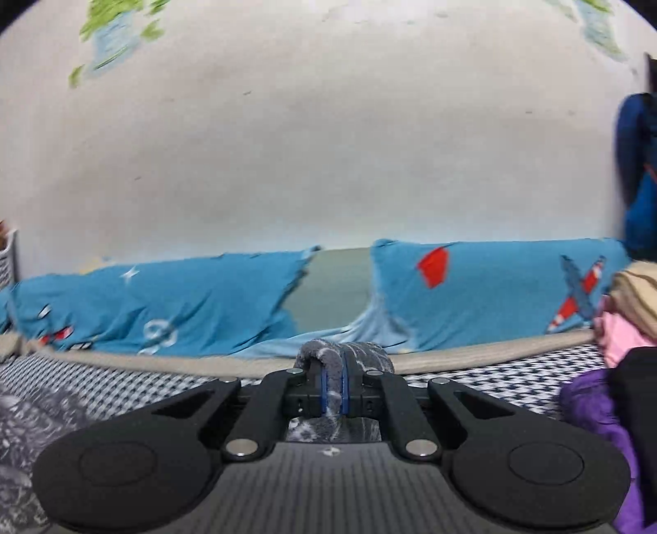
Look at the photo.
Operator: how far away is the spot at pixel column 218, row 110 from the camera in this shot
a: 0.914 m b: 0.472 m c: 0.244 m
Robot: b
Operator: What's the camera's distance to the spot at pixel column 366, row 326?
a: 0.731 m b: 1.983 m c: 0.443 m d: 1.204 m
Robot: c
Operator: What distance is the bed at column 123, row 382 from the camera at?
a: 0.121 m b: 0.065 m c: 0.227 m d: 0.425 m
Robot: d
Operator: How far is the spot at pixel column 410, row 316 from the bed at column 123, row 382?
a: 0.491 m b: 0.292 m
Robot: a
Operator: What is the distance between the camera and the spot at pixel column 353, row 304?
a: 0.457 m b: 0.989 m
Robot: a
